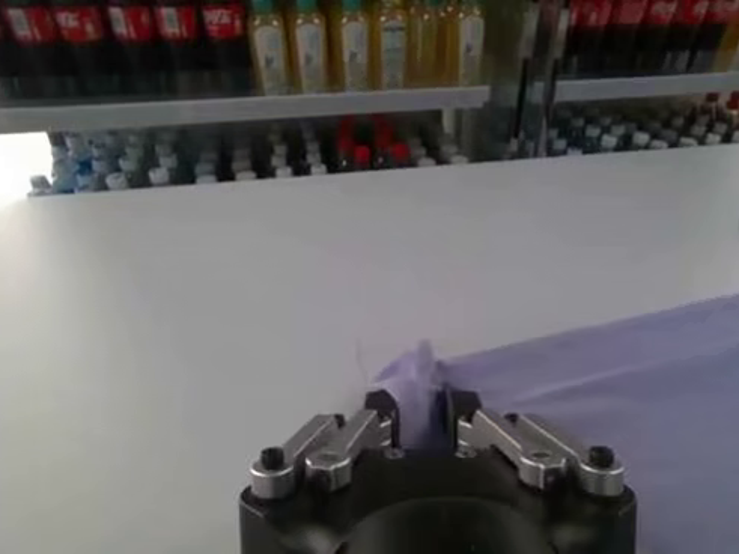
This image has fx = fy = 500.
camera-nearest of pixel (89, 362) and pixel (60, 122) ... Pixel (89, 362)
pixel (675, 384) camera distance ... 243 mm
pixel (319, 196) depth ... 387 mm
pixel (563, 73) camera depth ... 971 mm
